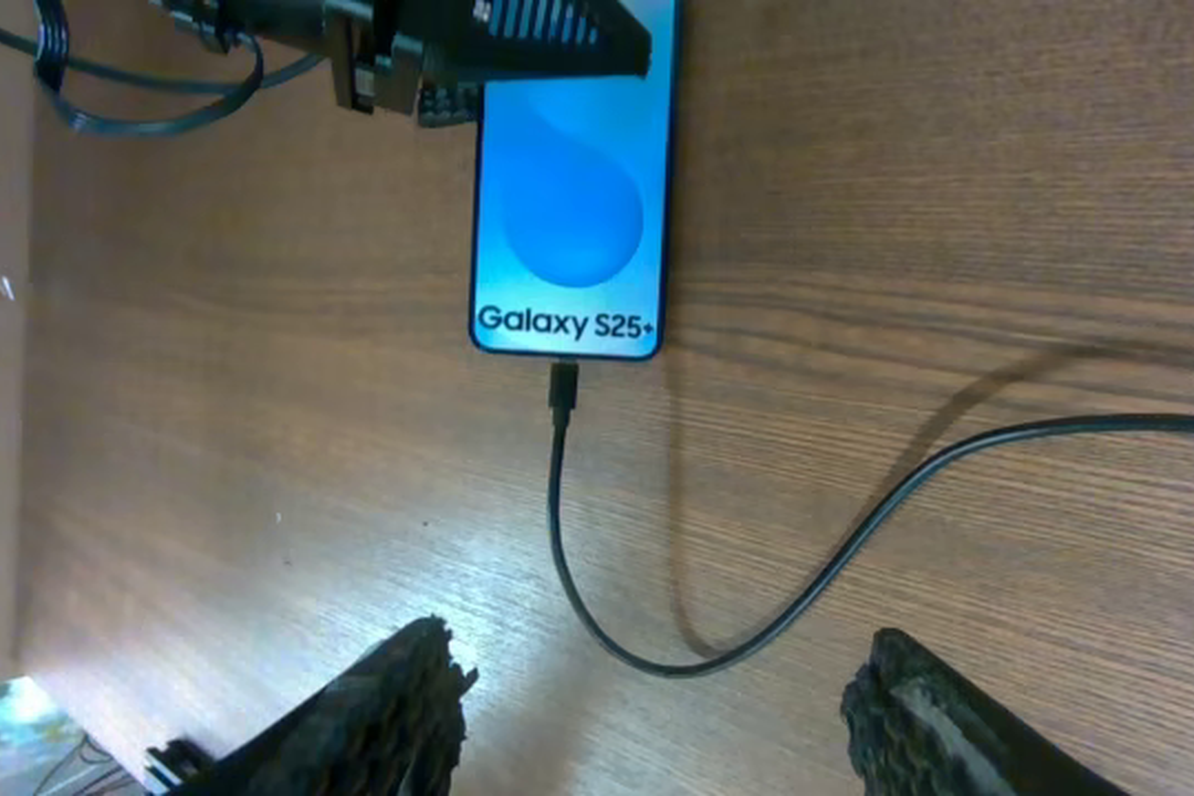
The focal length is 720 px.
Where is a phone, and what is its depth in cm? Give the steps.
Position in the image: (573, 133)
Opposite edges: (479, 171), (669, 181)
Span in the image = √((669 - 479)² + (181 - 171)²) = 190 px
Actual span ≈ 7.7 cm
Depth = focal length · actual span / span in the image = 720 · 7.7 / 190 = 29.2 cm
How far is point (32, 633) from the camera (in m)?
0.70
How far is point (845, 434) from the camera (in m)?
0.25
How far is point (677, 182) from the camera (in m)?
0.29
